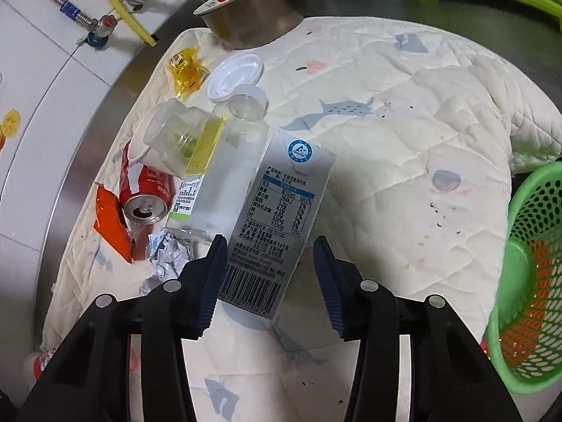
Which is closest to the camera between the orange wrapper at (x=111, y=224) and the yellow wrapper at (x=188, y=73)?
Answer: It's the orange wrapper.
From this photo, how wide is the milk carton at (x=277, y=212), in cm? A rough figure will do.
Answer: Approximately 4 cm.
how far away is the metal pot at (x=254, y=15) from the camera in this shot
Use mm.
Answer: 288 mm from the camera.
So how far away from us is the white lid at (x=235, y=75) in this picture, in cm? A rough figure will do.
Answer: Somewhere near 33 cm.
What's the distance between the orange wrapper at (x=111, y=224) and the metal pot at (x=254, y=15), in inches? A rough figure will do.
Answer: My estimate is 13 in.
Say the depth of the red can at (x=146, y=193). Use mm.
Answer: I'd say 237 mm.
